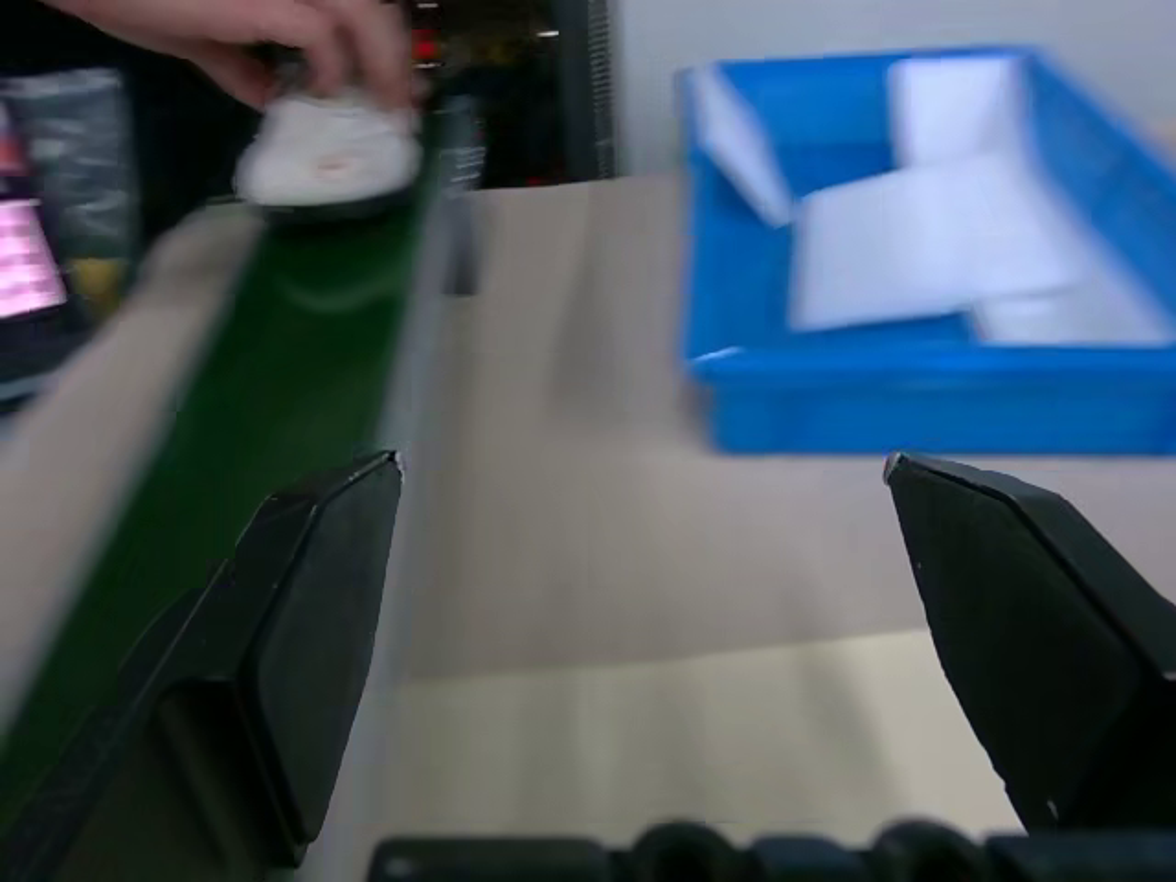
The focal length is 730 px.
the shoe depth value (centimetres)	31.4
